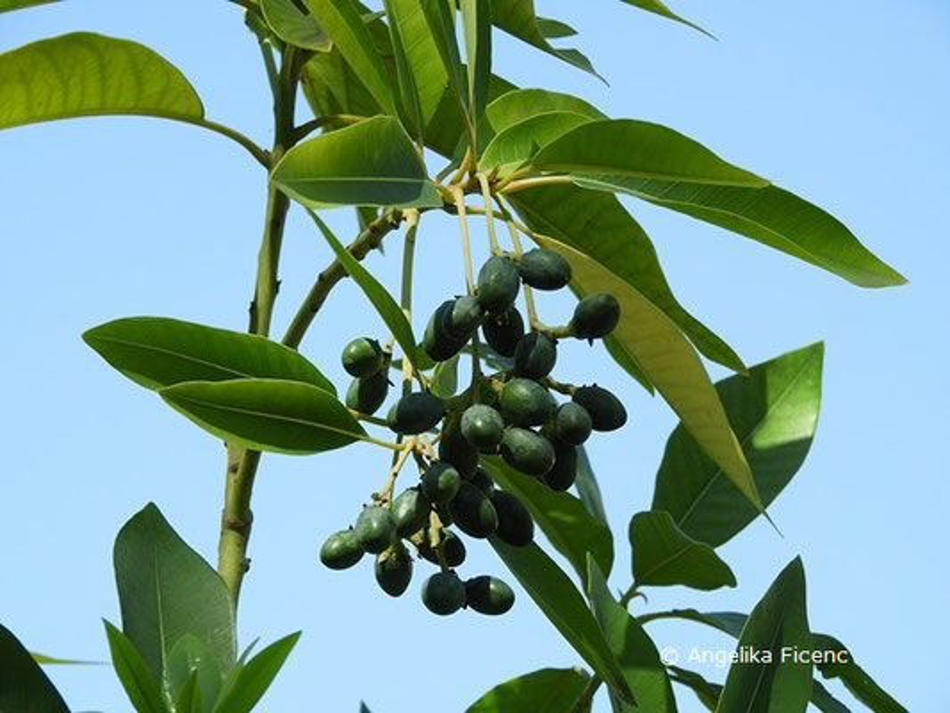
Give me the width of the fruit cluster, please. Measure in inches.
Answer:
3.2 inches.
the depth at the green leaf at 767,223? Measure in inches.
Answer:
29.6 inches.
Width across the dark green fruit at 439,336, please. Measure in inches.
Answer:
0.5 inches.
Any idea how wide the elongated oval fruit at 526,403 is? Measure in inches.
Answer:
0.5 inches.
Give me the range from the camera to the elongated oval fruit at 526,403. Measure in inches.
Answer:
26.4 inches.
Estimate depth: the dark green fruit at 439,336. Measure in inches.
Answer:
27.1 inches.
